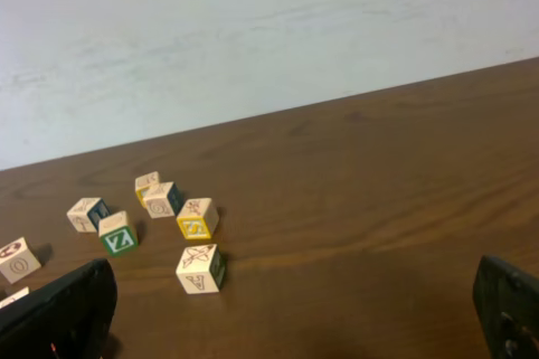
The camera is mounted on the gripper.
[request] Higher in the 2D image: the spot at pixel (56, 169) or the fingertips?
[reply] The spot at pixel (56, 169).
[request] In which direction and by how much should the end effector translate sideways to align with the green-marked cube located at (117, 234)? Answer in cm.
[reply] Left 17.5 cm.
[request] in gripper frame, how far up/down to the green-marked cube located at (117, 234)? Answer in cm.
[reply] Down 15.5 cm.
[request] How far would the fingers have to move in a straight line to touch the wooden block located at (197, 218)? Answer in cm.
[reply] 28.8 cm.
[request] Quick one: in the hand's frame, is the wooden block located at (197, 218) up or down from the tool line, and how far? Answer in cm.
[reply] Down 13.8 cm.
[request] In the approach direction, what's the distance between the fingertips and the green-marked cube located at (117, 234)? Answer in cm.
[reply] 23.0 cm.
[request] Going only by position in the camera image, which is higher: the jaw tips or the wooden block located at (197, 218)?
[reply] The wooden block located at (197, 218).
